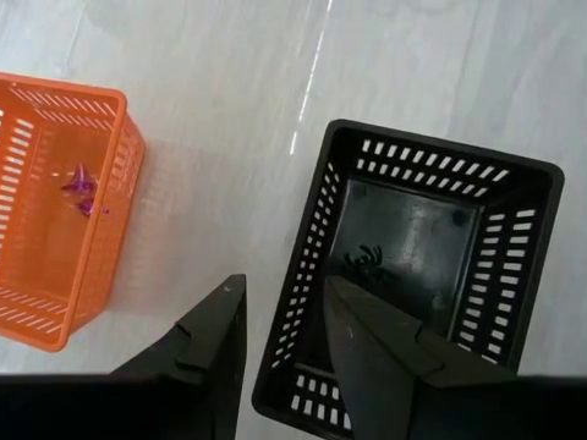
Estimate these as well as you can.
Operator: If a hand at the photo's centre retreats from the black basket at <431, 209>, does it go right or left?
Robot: left
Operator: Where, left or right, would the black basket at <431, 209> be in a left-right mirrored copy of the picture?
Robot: left
